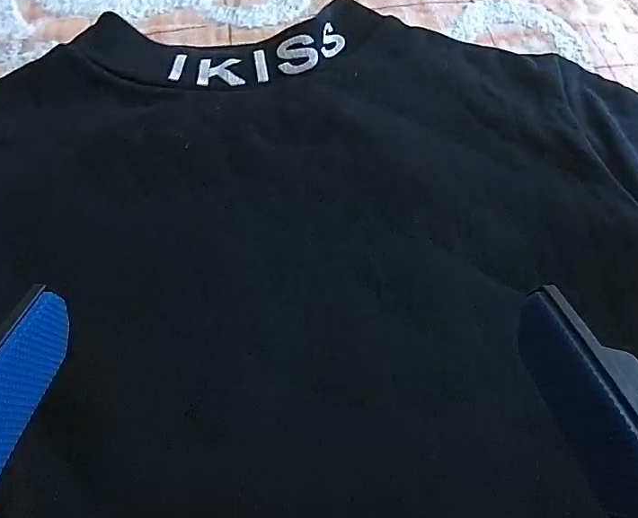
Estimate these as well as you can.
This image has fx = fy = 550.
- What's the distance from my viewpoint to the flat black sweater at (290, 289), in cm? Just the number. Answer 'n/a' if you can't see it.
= 21.0
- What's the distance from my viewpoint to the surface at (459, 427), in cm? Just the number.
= 19.4
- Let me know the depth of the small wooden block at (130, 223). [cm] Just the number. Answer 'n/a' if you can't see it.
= n/a
